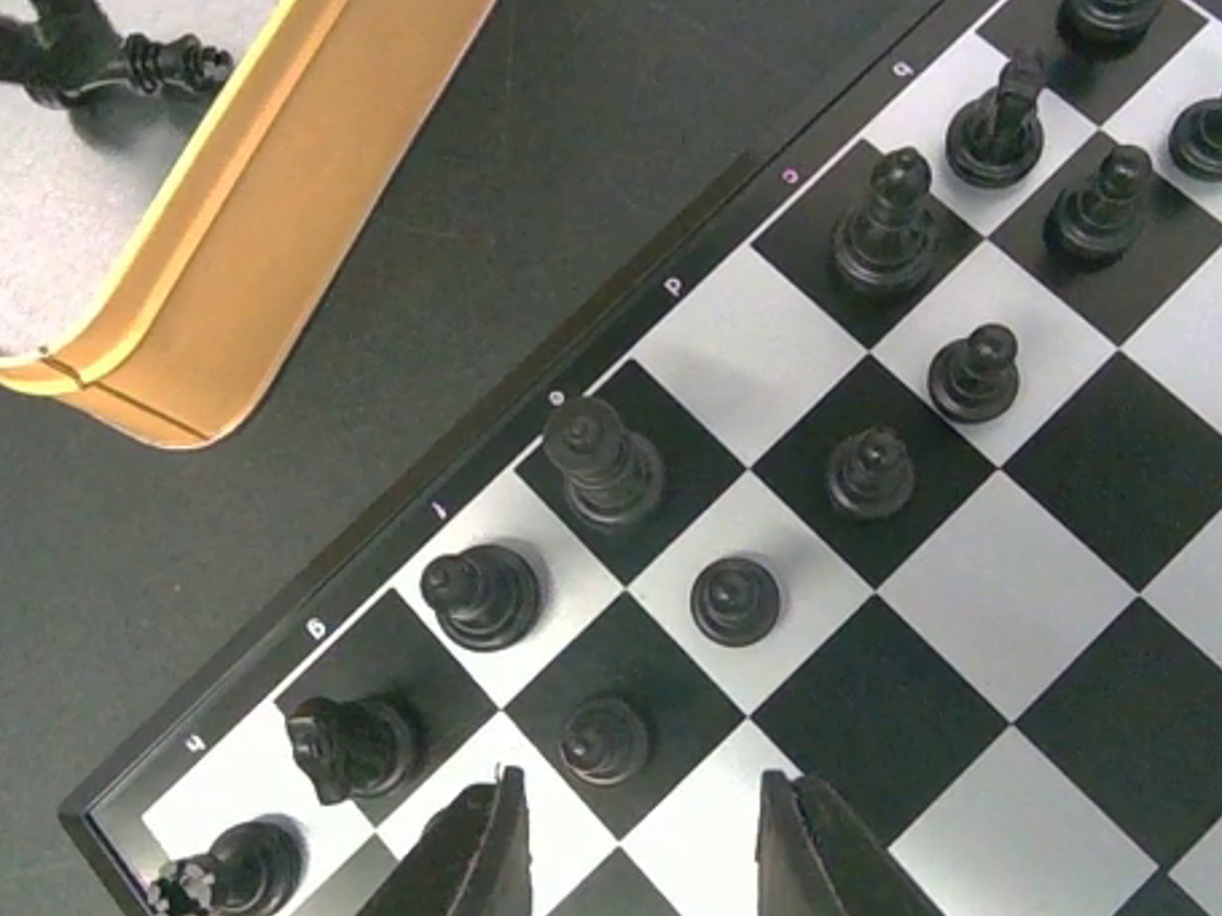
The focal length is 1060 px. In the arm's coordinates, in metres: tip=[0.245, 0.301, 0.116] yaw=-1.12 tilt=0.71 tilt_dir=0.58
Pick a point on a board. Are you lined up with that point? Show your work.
Board: at (1140, 689)
Where the gripper would land if lowered straight down: (699, 790)
Gap right in the picture ≈ 0.075 m
Gap up in the picture ≈ 0.017 m
Picture right, in the arm's axes = (cos(yaw), sin(yaw)) = (cos(-1.12), sin(-1.12)) = (0.436, -0.900)
Picture up, in the arm's axes = (-sin(yaw), cos(yaw)) = (0.900, 0.436)
Move = gap right × picture right + gap up × picture up = 0.075 × (0.436, -0.900) + 0.017 × (0.900, 0.436) = (0.048, -0.060) m
Goal = tip + move = (0.245, 0.301) + (0.048, -0.060) = (0.293, 0.241) m
Length of the move = √(0.048² + (-0.060)²) = 0.077 m
Lined up (within 0.02 m)? 0.077 ≥ 0.02, so no
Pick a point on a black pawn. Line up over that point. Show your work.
Black pawn: at (1217, 132)
Where the gripper would land if lowered straight down: (699, 790)
Gap right in the picture ≈ 0.096 m
Gap up in the picture ≈ 0.114 m
Picture right, in the arm's axes = (cos(yaw), sin(yaw)) = (cos(-1.12), sin(-1.12)) = (0.436, -0.900)
Picture up, in the arm's axes = (-sin(yaw), cos(yaw)) = (0.900, 0.436)
Move = gap right × picture right + gap up × picture up = 0.096 × (0.436, -0.900) + 0.114 × (0.900, 0.436) = (0.144, -0.037) m
Goal = tip + move = (0.245, 0.301) + (0.144, -0.037) = (0.389, 0.264) m
Length of the move = √(0.144² + (-0.037)²) = 0.149 m
Lined up already (within 0.02 m)? 0.149 ≥ 0.02, so no
